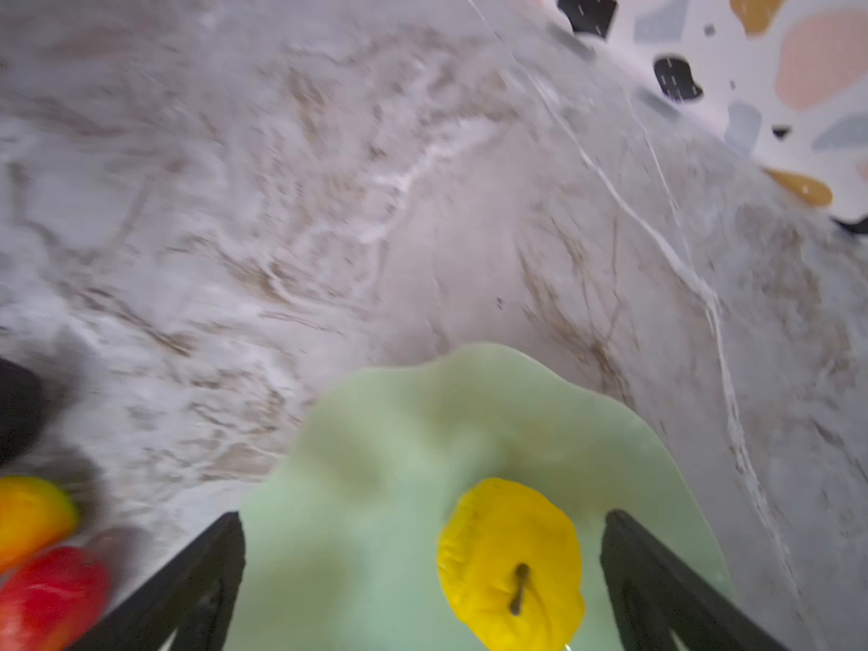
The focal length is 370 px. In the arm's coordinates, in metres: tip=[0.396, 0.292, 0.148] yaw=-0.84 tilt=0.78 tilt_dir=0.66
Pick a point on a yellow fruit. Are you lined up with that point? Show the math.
Yellow fruit: pixel (511, 557)
Going straight down, the gripper lands at: (406, 483)
Offset right in the image ≈ 0.044 m
Offset up in the image ≈ -0.025 m
Image right, in the arm's axes = (cos(yaw), sin(yaw)) = (cos(-0.84), sin(-0.84)) = (0.667, -0.745)
Image up, in the arm's axes = (-sin(yaw), cos(yaw)) = (0.745, 0.667)
Move = offset right × image right + offset up × image up = 0.044 × (0.667, -0.745) + (-0.025) × (0.745, 0.667) = (0.011, -0.049) m
Goal = tip + move = (0.396, 0.292) + (0.011, -0.049) = (0.407, 0.243) m
Length of the move = √(0.011² + (-0.049)²) = 0.050 m
Lined up (within 0.02 m)? 0.050 ≥ 0.02, so no
